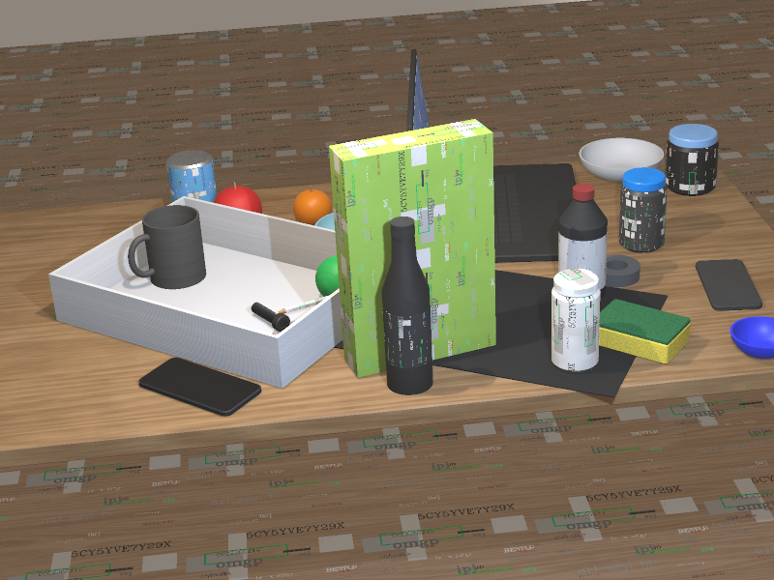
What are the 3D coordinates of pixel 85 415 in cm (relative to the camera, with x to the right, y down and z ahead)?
(-38.4, 16.0, 177.0)

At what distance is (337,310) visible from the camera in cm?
187.6

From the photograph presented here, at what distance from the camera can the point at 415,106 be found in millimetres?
2102

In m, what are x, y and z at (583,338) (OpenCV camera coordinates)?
(0.251, 0.062, 1.771)

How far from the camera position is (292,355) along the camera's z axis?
1805 millimetres

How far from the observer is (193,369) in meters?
1.84

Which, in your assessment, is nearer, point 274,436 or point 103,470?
point 274,436

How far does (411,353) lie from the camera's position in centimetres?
174.5

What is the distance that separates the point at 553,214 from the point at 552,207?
0.03 meters

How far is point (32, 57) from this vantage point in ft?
20.17

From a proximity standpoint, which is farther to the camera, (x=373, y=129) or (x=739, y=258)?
(x=373, y=129)

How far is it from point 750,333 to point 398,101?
3692 millimetres

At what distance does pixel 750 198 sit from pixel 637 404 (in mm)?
1309

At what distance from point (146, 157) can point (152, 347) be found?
10.576 ft

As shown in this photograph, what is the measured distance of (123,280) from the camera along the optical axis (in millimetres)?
2090

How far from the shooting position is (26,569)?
2967mm

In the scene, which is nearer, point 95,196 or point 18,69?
point 95,196
